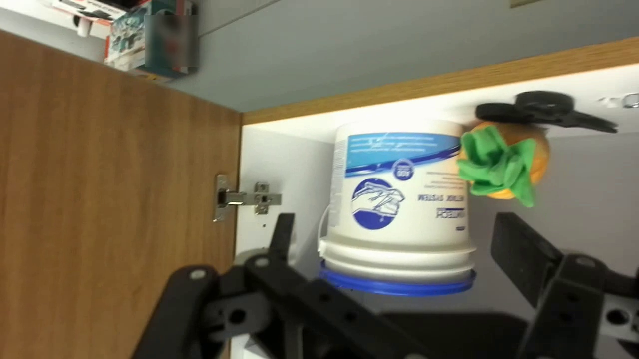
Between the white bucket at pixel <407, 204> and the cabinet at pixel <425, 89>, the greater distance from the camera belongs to the white bucket.
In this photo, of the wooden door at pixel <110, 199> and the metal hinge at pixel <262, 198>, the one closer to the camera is the wooden door.
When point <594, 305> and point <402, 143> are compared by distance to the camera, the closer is point <594, 305>.
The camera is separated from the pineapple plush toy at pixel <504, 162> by 310 mm.
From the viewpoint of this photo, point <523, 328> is 89 mm away.
